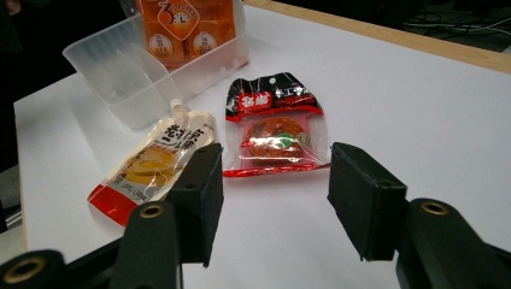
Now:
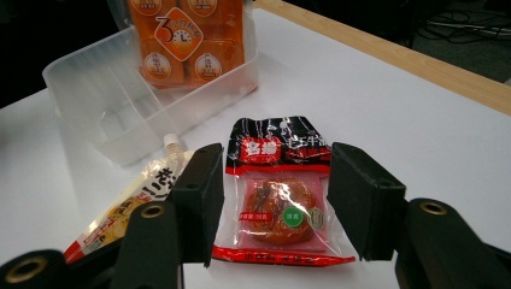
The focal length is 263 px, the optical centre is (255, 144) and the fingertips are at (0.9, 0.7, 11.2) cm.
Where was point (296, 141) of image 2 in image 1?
[284, 93]
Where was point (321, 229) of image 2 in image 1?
[308, 147]
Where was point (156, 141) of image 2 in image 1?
[163, 108]
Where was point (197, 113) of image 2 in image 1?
[197, 84]
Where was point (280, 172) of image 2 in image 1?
[271, 114]
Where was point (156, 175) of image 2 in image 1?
[165, 131]
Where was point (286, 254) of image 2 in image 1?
[281, 168]
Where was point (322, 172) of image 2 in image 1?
[307, 111]
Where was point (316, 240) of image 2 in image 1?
[305, 155]
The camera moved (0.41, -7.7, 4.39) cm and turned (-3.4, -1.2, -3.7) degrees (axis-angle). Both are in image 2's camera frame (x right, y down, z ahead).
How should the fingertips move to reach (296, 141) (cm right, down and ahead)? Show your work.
Match in image 1: (284, 93)
Lens distortion: small
Without the rotation = (284, 93) rotated by (3.4, 1.2, 3.7) degrees = (294, 79)
Shift in y = 79 - 141 = -62 px
Pixels from centre = 79 - 144 = -65 px
Depth = (focal length * move down - pixels from centre * move ahead) / shift = (263 * (-7.7) - (-65) * 4.39) / (-62) = (-2025.1 - (-285.35)) / (-62) = -1739.75 / (-62) = 28.1 cm
Right of the camera = (x - centre x) * depth / focal length = (296 - 255) * 28.1 / 263 = 4.4 cm
Down from the camera = (y - centre y) * depth / focal length = (141 - 144) * 28.1 / 263 = -0.3 cm
From the fingertips = (right, down, depth) - fingertips = (4.4, -0.3, 28.1) - (0.9, 0.7, 11.2) = (3.5, -1.0, 16.9) cm
Is that point where the fingertips would close? no
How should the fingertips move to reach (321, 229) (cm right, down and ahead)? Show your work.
Match in image 1: (308, 147)
Lens distortion: small
Without the rotation = (308, 147) rotated by (3.4, 1.2, 3.7) degrees = (314, 135)
Shift in y = 135 - 229 = -94 px
Pixels from centre = 135 - 144 = -9 px
Depth = (focal length * move down - pixels from centre * move ahead) / shift = (263 * (-7.7) - (-9) * 4.39) / (-94) = (-2025.1 - (-39.51)) / (-94) = -1985.59 / (-94) = 21.1 cm
Right of the camera = (x - centre x) * depth / focal length = (321 - 255) * 21.1 / 263 = 5.3 cm
Down from the camera = (y - centre y) * depth / focal length = (229 - 144) * 21.1 / 263 = 6.8 cm
From the fingertips = (right, down, depth) - fingertips = (5.3, 6.8, 21.1) - (0.9, 0.7, 11.2) = (4.4, 6.1, 9.9) cm
Is that point where the fingertips would close? no
